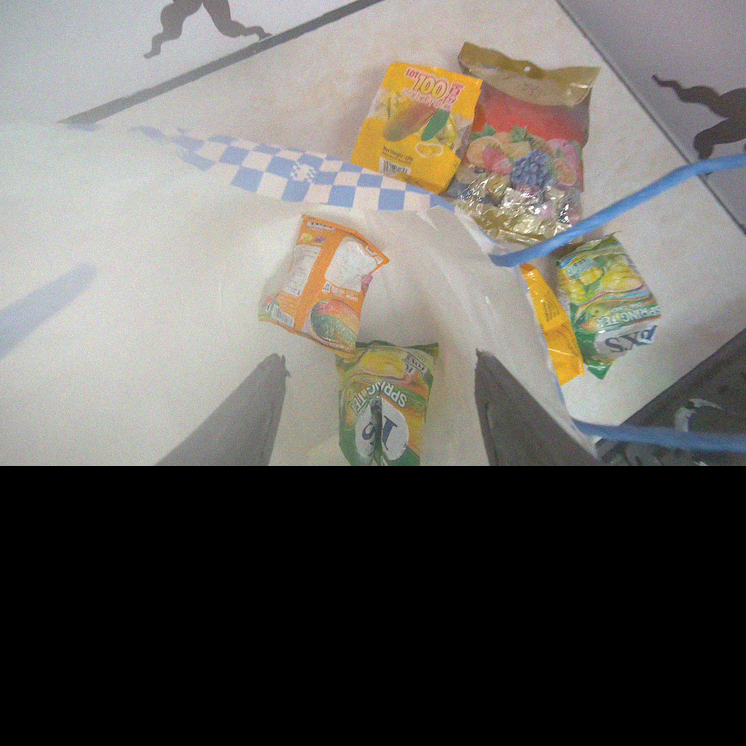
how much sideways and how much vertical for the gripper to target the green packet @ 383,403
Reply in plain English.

The sideways and vertical offset from the gripper's axis to the green packet @ 383,403 is 0.7 centimetres to the right and 16.2 centimetres down.

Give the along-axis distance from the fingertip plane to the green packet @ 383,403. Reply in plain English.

Looking down the gripper's axis, the fingertips are behind the green packet @ 383,403 by 8.5 centimetres.

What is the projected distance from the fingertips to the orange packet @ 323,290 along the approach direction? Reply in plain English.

To be level with the orange packet @ 323,290, the gripper must still advance 17.7 centimetres.

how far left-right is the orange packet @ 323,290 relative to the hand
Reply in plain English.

The left/right displacement of the orange packet @ 323,290 relative to the tool tip is 6.0 centimetres to the left.

